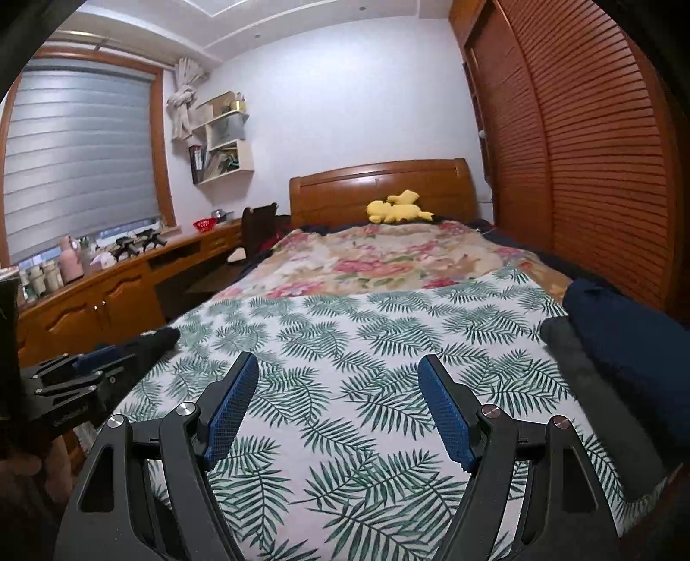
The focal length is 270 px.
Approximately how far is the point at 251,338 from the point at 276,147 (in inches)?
79.00

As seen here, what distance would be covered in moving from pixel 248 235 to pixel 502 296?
1.392 metres

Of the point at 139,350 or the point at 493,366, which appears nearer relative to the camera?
the point at 493,366

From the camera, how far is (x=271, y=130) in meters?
2.043

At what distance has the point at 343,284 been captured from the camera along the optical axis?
0.996 metres

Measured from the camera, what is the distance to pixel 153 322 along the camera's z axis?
121.2cm

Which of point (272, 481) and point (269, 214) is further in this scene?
point (269, 214)

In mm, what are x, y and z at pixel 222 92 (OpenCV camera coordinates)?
(-1159, -1950, 1944)

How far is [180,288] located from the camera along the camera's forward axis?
1.587 metres

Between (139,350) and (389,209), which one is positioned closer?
(139,350)

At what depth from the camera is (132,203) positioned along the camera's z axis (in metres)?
1.481

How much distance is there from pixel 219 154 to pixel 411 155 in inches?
65.64

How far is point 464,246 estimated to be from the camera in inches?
45.58

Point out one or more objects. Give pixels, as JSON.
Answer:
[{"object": "navy blue garment", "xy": [634, 345]}, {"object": "dark grey garment", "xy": [604, 396]}]

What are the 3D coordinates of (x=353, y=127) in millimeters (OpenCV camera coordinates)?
(135, -1329, 1927)

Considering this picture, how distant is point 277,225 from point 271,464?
72.64 inches

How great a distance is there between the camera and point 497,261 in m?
0.808

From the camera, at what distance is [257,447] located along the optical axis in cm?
31.5
